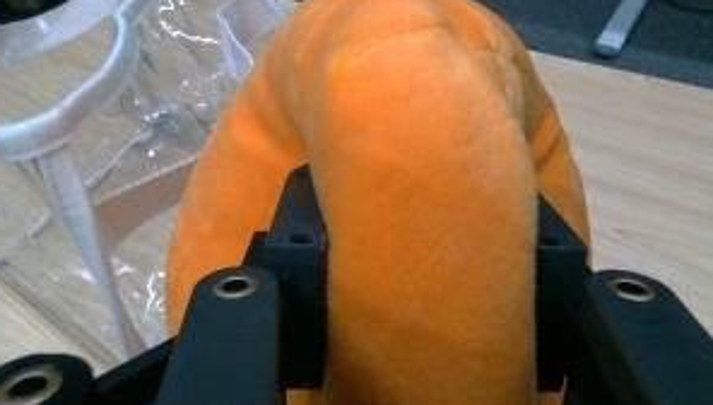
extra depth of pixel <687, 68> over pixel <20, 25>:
1032 millimeters
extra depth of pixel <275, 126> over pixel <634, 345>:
58 millimeters
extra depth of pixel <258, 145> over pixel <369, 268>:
54 millimeters
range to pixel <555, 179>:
122 millimeters
